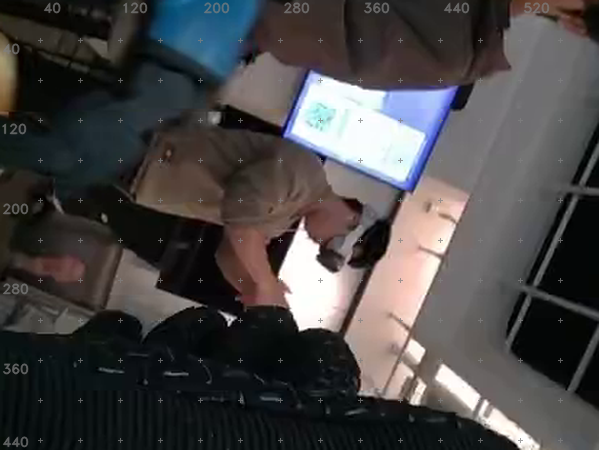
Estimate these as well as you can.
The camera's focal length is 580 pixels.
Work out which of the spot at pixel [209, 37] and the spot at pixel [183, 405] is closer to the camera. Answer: the spot at pixel [183, 405]
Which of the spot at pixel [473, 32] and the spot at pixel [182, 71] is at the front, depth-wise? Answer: the spot at pixel [182, 71]
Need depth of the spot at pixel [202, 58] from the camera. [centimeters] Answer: about 23.4cm
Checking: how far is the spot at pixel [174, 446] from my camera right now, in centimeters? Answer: about 11.8cm
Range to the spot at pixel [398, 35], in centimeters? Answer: about 76.7cm
